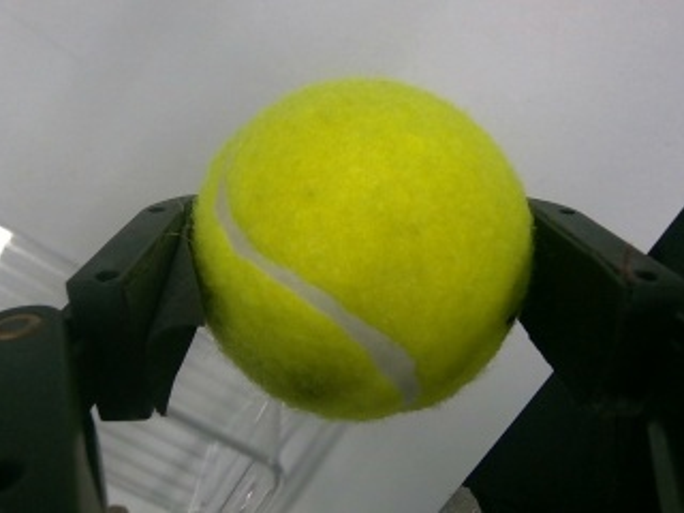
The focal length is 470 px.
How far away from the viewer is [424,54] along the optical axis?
0.213 m

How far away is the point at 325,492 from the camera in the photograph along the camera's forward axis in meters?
0.253

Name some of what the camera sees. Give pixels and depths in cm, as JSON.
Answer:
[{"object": "tennis ball", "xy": [362, 244], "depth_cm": 6.4}]

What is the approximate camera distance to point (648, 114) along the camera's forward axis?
230 mm

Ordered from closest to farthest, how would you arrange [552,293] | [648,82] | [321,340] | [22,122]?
[321,340] < [552,293] < [22,122] < [648,82]

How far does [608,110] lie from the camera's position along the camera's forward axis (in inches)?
8.95

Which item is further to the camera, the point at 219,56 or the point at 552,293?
the point at 219,56

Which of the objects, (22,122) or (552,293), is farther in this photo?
(22,122)

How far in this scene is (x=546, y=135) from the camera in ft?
0.744

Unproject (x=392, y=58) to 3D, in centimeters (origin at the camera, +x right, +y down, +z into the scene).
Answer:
(2.3, -9.0, 21.2)

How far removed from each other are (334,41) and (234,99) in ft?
0.171

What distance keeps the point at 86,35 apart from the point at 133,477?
216 millimetres

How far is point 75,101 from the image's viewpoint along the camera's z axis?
20.1 cm

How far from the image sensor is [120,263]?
7.3cm

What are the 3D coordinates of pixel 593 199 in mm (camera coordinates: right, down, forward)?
(127, -29, 236)

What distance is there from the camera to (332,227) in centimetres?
6.3

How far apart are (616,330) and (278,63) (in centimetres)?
18.0

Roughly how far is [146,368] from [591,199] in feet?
0.755
